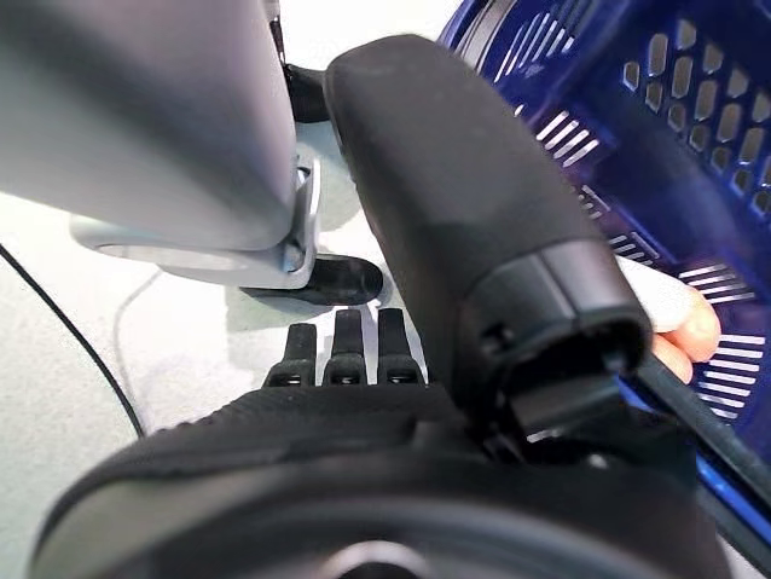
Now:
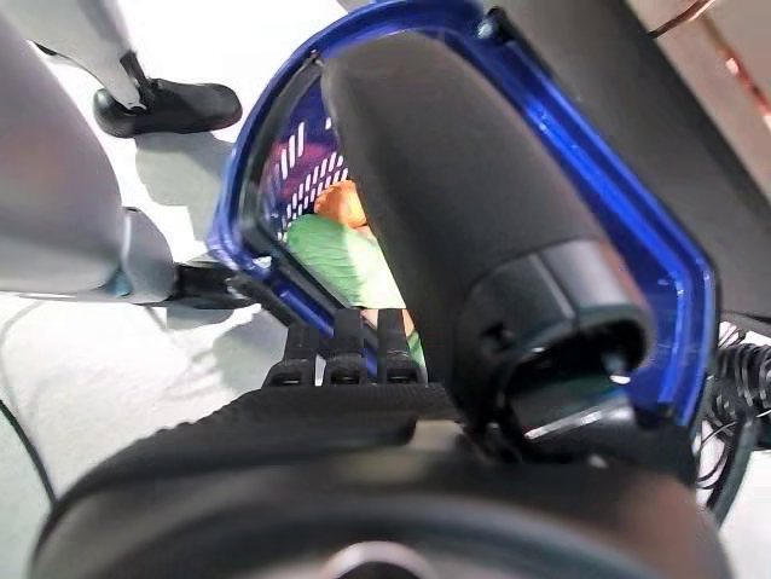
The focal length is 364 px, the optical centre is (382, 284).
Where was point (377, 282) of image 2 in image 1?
hidden
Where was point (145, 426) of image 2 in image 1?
hidden
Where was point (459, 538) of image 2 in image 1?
on the gripper
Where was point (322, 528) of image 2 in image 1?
on the gripper
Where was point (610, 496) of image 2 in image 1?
on the gripper
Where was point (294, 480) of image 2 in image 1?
on the gripper
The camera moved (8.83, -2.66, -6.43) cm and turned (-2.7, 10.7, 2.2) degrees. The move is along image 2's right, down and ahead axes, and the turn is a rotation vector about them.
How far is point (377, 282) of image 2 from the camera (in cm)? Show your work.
Same point in image 1: hidden, so can't triangulate
Depth ≈ 45.0 cm
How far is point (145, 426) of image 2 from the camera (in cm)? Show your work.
Same point in image 1: hidden, so can't triangulate
Depth ≈ 50.2 cm
